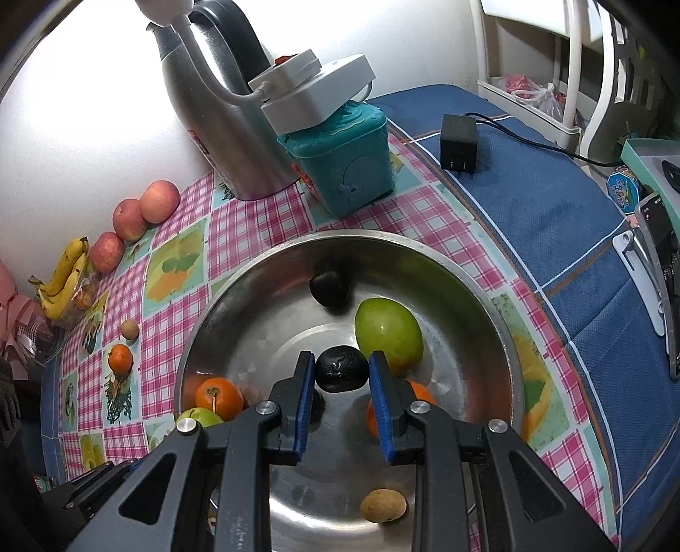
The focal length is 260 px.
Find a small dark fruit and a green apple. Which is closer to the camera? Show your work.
Small dark fruit: pixel (341, 368), depth ≈ 11.0 cm
Green apple: pixel (386, 326), depth ≈ 14.4 cm
Compare the depths: 11.0 < 14.4
Closer to the camera: small dark fruit
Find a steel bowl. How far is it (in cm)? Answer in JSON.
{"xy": [249, 338], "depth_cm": 20.1}
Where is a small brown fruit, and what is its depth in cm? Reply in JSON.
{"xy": [383, 505], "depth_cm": 10.9}
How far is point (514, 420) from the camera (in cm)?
10.1
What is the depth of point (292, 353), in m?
0.190
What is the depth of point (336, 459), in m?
0.147
